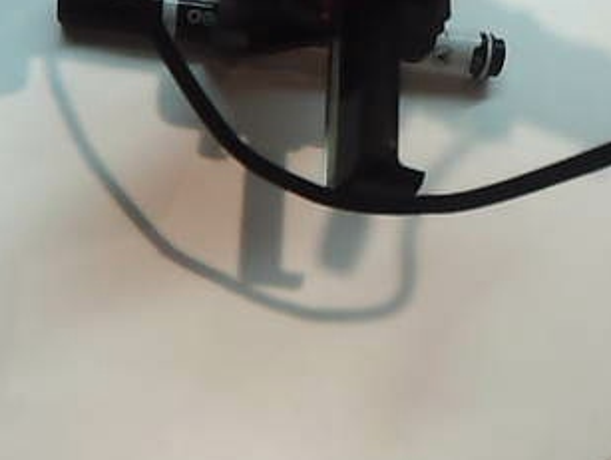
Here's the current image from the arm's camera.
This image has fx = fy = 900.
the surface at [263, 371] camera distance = 25.5 cm.
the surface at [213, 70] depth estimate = 28.8 cm.
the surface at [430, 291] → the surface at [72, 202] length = 11.0 cm.
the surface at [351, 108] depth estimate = 19.5 cm.
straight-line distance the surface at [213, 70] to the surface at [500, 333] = 12.2 cm.
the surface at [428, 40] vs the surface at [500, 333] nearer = The surface at [428, 40].
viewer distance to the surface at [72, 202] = 26.2 cm.
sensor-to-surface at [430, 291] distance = 27.5 cm.
